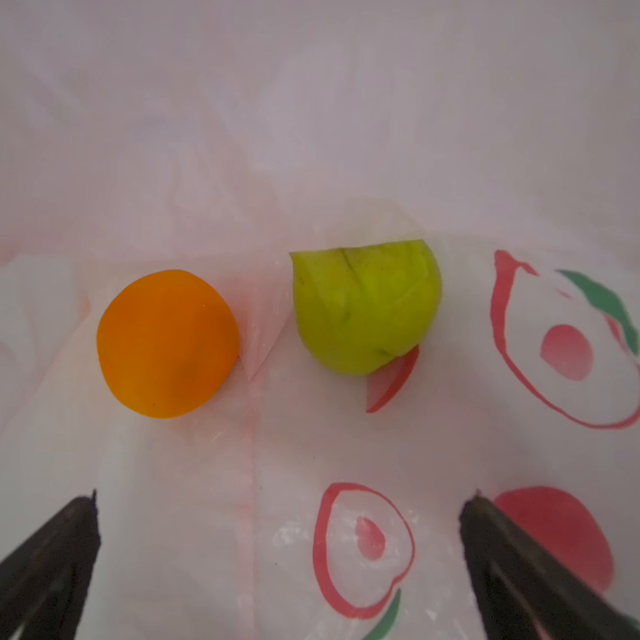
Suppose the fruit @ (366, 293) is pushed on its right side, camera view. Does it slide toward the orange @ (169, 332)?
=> yes
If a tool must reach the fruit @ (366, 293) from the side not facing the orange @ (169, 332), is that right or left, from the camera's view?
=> right
